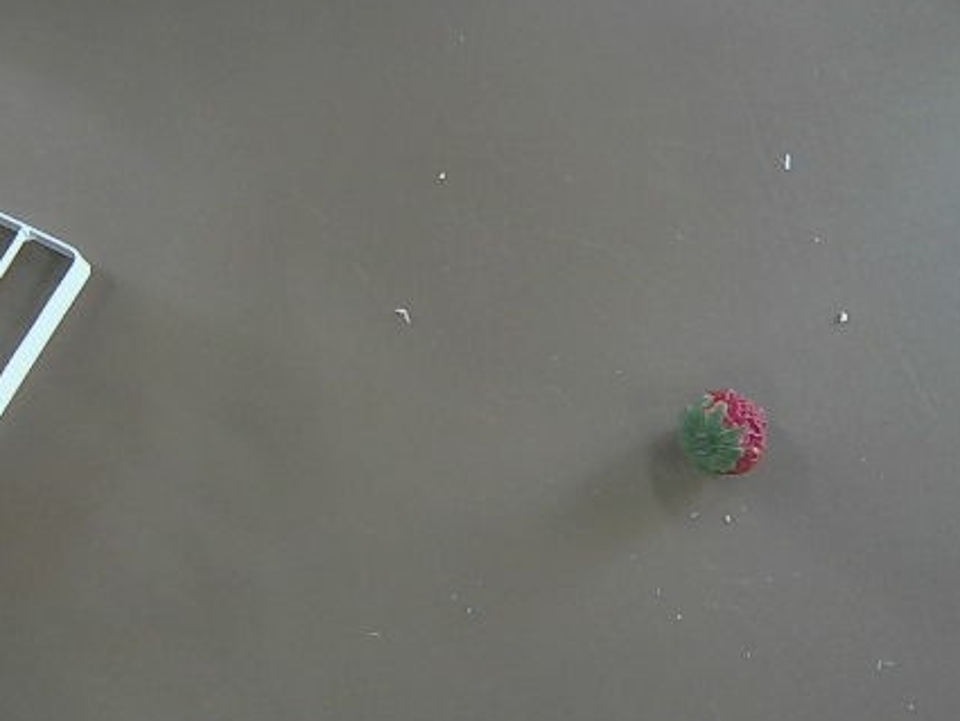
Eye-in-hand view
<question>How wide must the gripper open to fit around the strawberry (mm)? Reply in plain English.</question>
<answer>The strawberry: about 31 mm.</answer>
